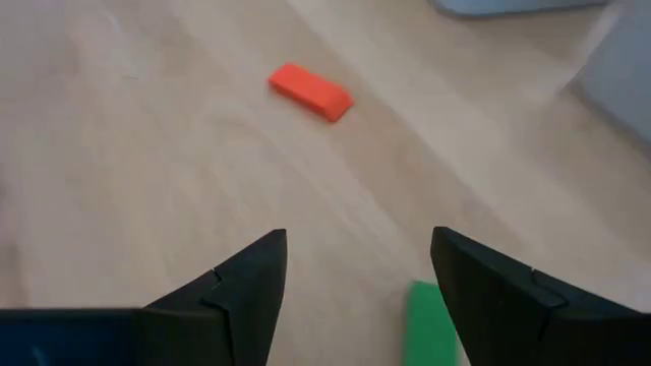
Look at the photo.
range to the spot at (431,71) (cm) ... 22
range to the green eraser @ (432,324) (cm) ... 13
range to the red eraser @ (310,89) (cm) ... 19
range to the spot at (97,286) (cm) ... 13
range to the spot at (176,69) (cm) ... 20
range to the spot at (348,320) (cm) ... 13
